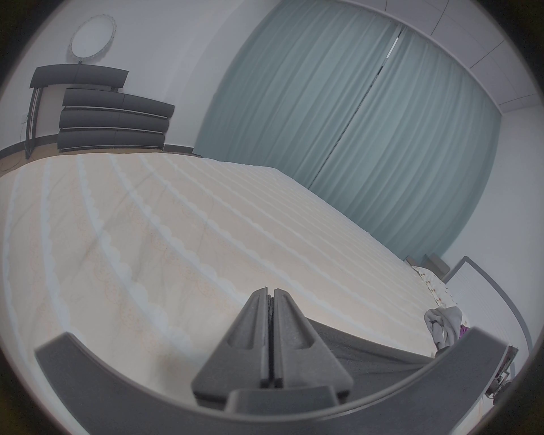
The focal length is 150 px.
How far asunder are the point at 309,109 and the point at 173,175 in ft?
4.546

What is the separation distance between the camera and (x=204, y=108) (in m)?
1.503

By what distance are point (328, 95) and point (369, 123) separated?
450 mm

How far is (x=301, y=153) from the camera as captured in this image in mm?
1305

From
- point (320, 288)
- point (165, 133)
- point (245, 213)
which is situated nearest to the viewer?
point (320, 288)

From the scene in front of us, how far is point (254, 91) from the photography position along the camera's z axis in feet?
4.280

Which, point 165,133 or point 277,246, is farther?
point 165,133

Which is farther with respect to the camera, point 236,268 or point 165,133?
point 165,133

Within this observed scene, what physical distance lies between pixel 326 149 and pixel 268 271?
131.7 centimetres

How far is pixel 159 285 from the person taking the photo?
4.67 inches

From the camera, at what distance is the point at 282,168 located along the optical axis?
1.414 metres

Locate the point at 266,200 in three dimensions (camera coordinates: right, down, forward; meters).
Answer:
(-0.015, -0.054, 0.456)

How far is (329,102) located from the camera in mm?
1077

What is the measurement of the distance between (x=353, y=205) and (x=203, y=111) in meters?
2.073

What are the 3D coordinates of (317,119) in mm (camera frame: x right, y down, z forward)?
(418, -902, 1163)

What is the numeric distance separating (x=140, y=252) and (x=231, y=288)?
0.115 metres

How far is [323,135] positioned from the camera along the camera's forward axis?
118.6cm

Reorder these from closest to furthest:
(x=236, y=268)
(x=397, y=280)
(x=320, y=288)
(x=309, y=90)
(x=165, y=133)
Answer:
1. (x=236, y=268)
2. (x=320, y=288)
3. (x=397, y=280)
4. (x=309, y=90)
5. (x=165, y=133)

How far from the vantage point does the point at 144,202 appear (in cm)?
19.0

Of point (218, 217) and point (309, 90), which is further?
point (309, 90)

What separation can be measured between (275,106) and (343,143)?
0.774m

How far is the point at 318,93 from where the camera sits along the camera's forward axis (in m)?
1.082

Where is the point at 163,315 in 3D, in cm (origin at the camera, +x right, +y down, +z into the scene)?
(-9.8, 8.9, 9.9)
